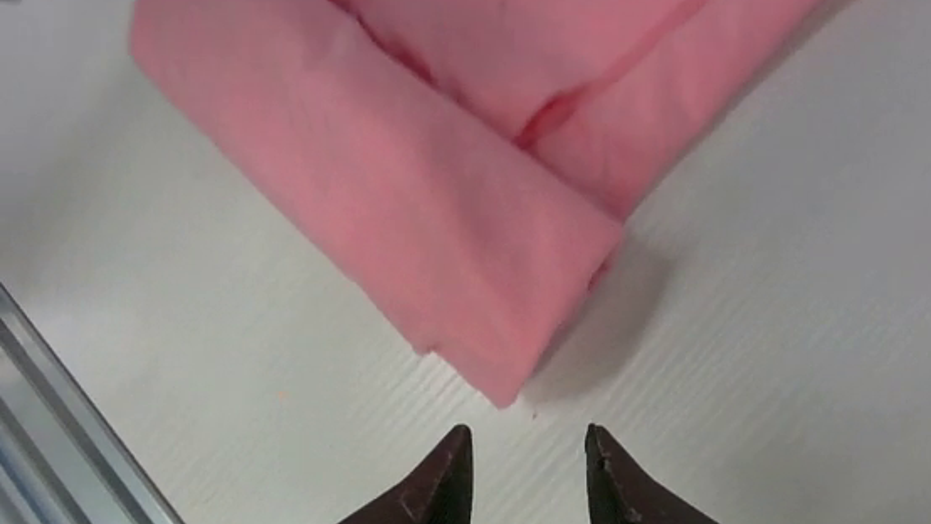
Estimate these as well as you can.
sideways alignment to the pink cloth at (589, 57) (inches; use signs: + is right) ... +0.9
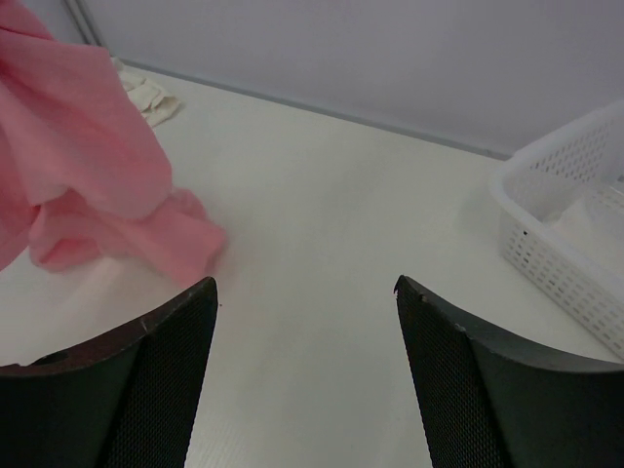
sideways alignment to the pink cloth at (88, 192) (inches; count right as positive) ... -7.1
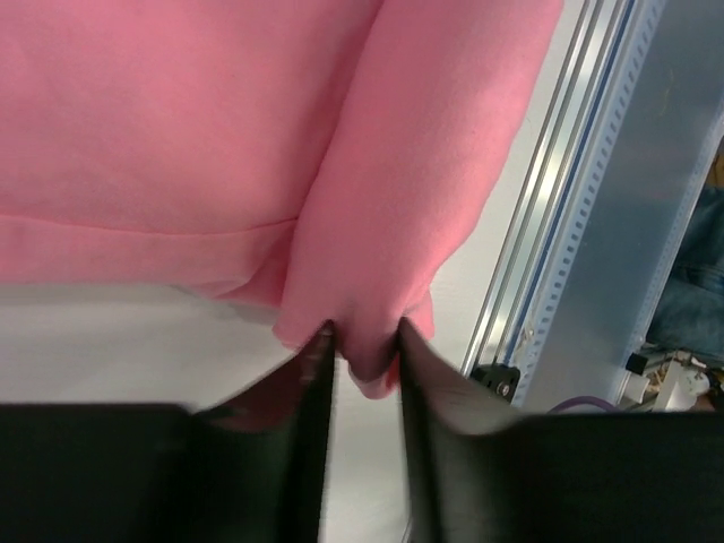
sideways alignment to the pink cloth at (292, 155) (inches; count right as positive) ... -1.0
